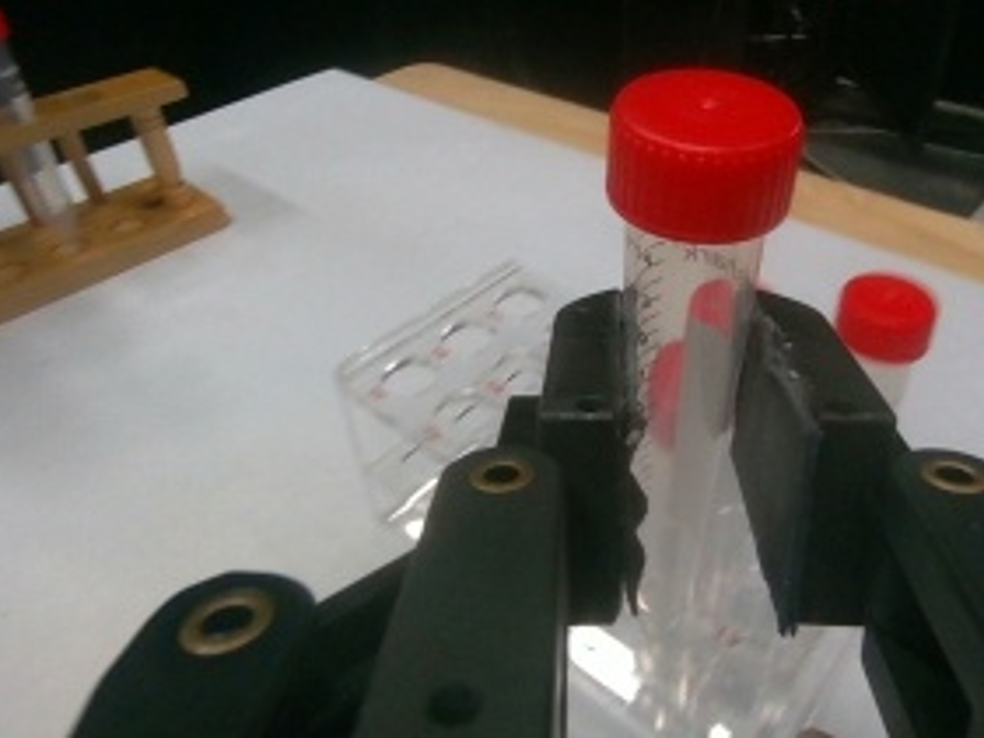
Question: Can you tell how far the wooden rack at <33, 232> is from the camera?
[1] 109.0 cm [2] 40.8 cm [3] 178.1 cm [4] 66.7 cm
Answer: 2

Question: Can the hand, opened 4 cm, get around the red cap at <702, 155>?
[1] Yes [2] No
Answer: 1

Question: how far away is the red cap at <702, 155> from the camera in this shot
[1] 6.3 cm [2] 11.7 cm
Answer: 1

